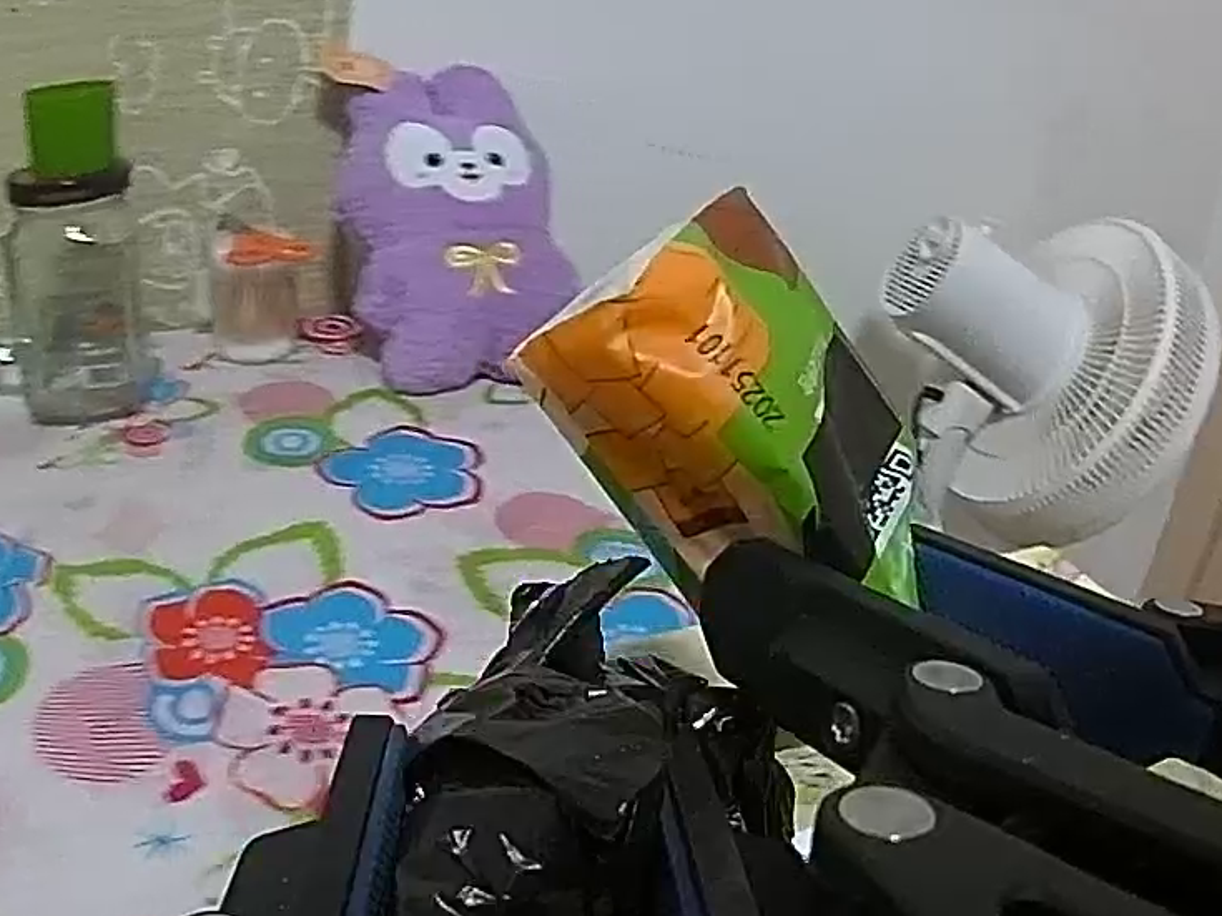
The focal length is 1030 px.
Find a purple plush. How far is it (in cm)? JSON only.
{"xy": [441, 180], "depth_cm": 60.3}
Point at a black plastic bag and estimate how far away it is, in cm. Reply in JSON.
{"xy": [524, 871], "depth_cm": 9.5}
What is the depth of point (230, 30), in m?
0.611
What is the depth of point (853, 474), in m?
0.132
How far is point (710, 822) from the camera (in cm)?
9.4
